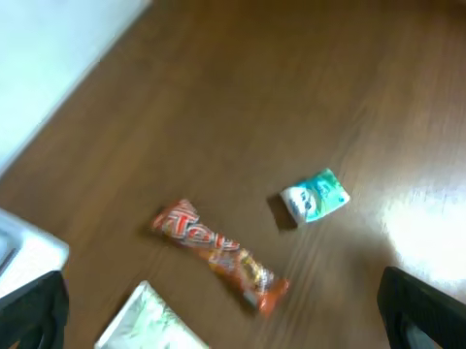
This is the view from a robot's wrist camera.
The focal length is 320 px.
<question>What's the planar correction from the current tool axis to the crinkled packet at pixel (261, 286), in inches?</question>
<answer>right: 1.7 in / down: 8.5 in</answer>
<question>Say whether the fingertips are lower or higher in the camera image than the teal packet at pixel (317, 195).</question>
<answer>lower</answer>
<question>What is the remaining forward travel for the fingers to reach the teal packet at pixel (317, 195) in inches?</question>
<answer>11.9 in</answer>
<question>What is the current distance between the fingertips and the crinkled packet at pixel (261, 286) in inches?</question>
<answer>12.0 in</answer>
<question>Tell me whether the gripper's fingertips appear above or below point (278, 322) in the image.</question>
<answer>above</answer>
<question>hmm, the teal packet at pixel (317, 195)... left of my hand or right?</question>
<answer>right</answer>
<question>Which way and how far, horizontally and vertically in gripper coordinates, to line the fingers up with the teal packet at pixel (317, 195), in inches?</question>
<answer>right: 4.9 in / down: 5.5 in</answer>
